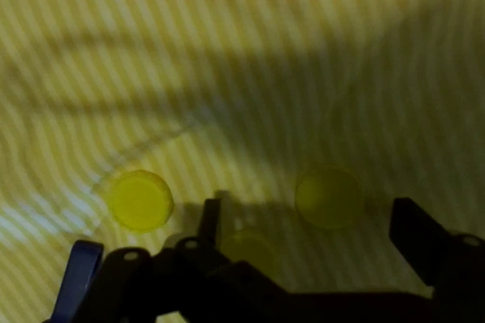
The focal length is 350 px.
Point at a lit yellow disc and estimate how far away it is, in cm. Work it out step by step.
Pixel: (140, 201)
Edge pixels: (128, 171), (152, 230)
Span in pixels = √((152 - 128)² + (230 - 171)²) = 64 px
Real span ≈ 3.2 cm
Depth = focal length · real span / span in pixels = 350 · 3.2 / 64 = 17.5 cm
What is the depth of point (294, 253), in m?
0.176
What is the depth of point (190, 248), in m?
0.115
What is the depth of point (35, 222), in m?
0.183
